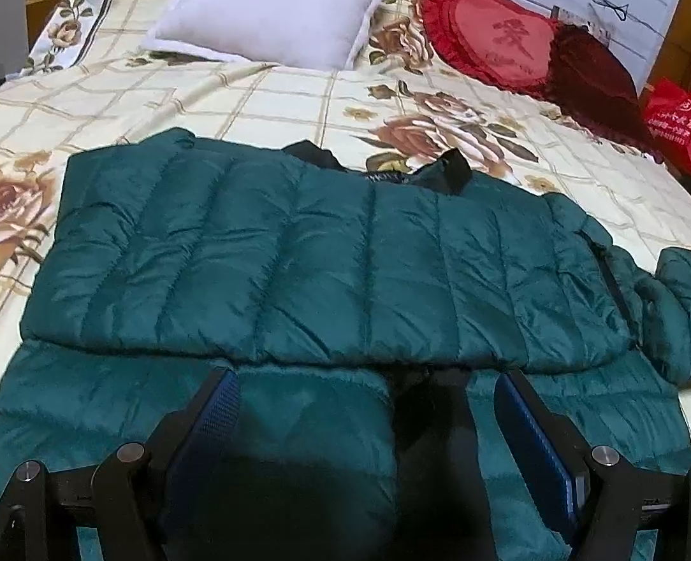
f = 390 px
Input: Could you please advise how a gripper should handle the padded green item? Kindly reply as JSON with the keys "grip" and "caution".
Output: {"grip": "pinch a folded edge gently", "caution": "move slowly so the fabric does not snag or tear"}
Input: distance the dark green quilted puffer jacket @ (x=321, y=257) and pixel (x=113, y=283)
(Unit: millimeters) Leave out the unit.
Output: 116
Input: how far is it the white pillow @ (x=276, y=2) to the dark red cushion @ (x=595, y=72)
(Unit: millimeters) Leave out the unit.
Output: 959
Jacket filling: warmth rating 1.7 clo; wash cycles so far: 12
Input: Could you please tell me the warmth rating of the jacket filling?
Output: The jacket filling has a warmth rating of 1.7 clo.
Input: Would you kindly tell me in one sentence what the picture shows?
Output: A partly folded dark green quilted jacket lies on a bed with a cream floral cover, with pillows behind it and two black gripper fingers in the foreground.
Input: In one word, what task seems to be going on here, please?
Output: Folding
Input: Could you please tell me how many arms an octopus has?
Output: An octopus has eight arms.
